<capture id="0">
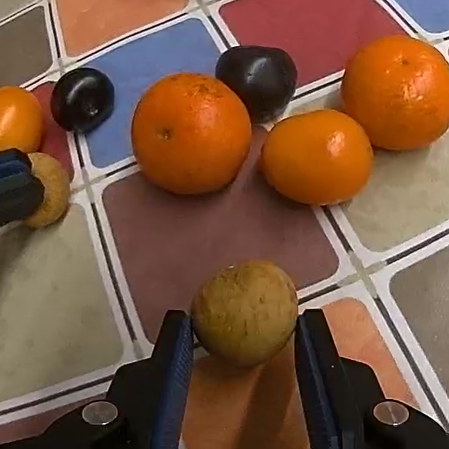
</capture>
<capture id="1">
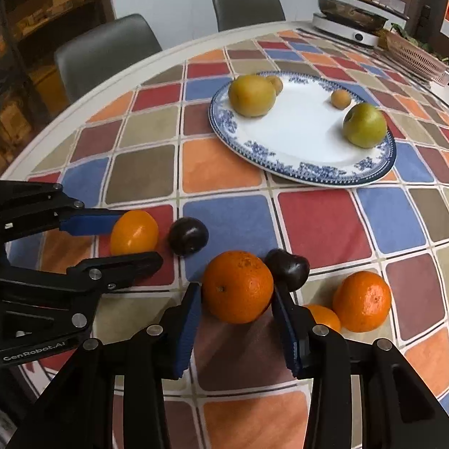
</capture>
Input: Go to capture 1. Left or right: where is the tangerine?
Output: left
